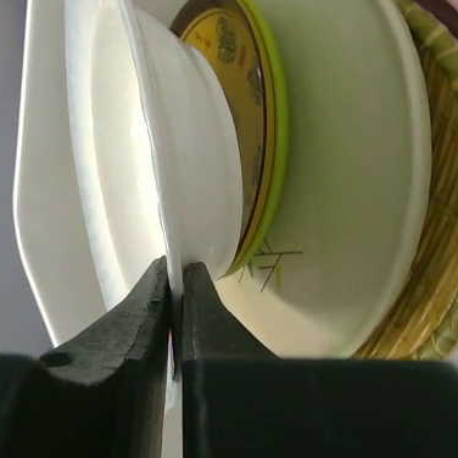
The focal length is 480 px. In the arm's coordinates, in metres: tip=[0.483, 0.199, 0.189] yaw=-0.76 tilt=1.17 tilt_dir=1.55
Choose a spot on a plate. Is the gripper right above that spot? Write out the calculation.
Plate: at (325, 275)
Where the gripper would land: (344, 246)
Error right in the picture: about -0.011 m
Error up in the picture: about -0.015 m
Picture right, in the arm's axes = (cos(yaw), sin(yaw)) = (cos(-0.76), sin(-0.76)) = (0.725, -0.689)
Picture up, in the arm's axes = (-sin(yaw), cos(yaw)) = (0.689, 0.725)
Move = error right * picture right + error up * picture up = -0.011 * (0.725, -0.689) + (-0.015) * (0.689, 0.725) = (-0.018, -0.003) m
Target = tip + move = (0.483, 0.199) + (-0.018, -0.003) = (0.465, 0.196) m
Length of the move = sqrt((-0.018)^2 + (-0.003)^2) = 0.018 m
Lined up (within 0.02 m)? 0.018 < 0.02, so yes
